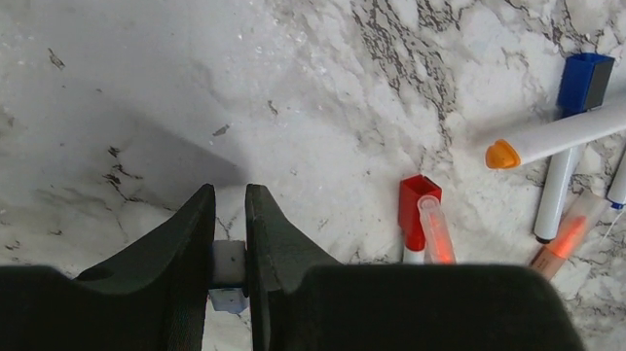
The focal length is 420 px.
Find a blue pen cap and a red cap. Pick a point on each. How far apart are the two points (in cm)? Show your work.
Blue pen cap: pixel (586, 72), depth ≈ 17.8 cm
Red cap: pixel (418, 186), depth ≈ 17.9 cm
Offset across the image ≈ 8.7 cm
Depth offset = 17.9 - 17.8 = 0.1 cm
Total distance = √(offset across the image² + depth offset²) = √(8.7² + 0.1²) = 8.7 cm
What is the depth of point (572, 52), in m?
0.184
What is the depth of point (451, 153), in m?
0.185
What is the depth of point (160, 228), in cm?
10.1
